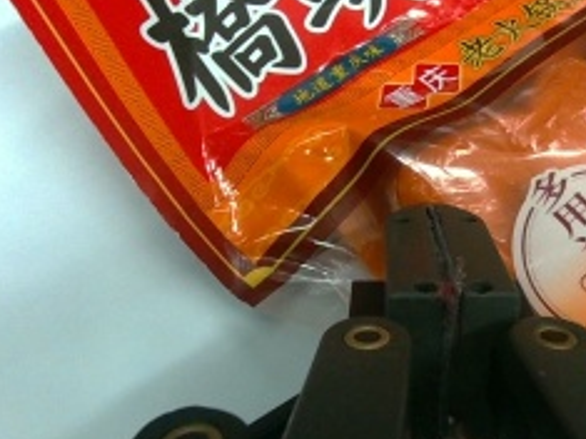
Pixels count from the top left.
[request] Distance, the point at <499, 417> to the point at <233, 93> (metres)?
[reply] 0.083 metres
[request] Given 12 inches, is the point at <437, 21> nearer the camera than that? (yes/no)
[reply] yes
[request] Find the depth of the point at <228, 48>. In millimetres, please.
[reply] 116 millimetres
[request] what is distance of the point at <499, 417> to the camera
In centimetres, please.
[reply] 7.3 centimetres
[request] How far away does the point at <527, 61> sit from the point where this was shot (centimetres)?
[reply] 11.3 centimetres
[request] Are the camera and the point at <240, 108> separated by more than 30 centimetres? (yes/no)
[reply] no
